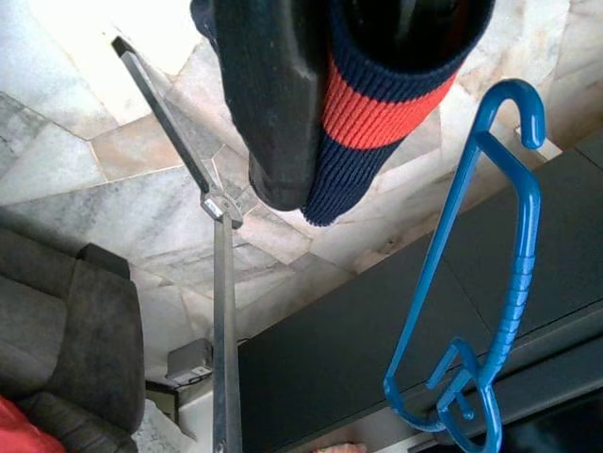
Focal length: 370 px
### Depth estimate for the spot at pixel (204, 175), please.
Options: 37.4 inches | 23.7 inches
23.7 inches

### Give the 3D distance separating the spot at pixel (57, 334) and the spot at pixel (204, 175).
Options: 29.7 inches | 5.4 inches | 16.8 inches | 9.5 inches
16.8 inches

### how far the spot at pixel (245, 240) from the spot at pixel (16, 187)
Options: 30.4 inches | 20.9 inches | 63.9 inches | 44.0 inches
20.9 inches

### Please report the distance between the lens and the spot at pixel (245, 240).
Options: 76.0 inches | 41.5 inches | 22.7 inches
41.5 inches

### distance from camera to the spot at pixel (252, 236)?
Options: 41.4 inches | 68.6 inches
41.4 inches

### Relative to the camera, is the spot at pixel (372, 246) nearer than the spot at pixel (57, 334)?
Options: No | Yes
No

